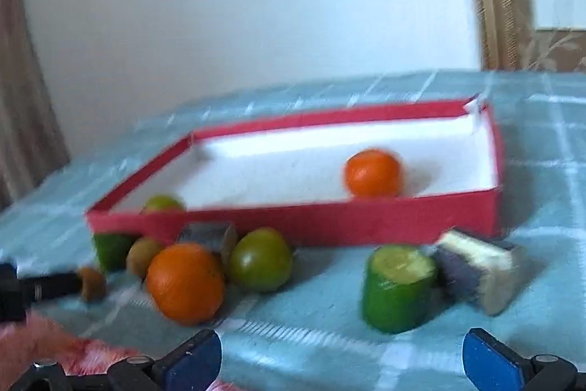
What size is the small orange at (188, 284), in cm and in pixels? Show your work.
True span ≈ 4.3 cm
Opposite edges: (166, 248), (209, 319)
Span in the image = √((209 - 166)² + (319 - 248)²) = 83 px
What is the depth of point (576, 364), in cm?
15.0
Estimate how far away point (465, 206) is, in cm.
22.3
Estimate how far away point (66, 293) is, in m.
0.213
